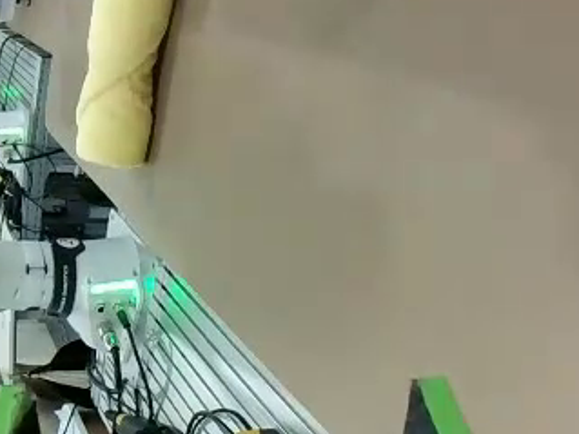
point 434,411 distance to camera ... 13 cm
point 120,362 distance to camera ... 108 cm
point 244,89 distance to camera ... 52 cm
point 107,338 distance to camera ... 102 cm
point 225,222 distance to camera ... 54 cm
point 322,255 distance to camera ... 43 cm
camera-to-point 358,431 distance ... 39 cm
measured distance point 434,411 to point 358,431 ... 28 cm
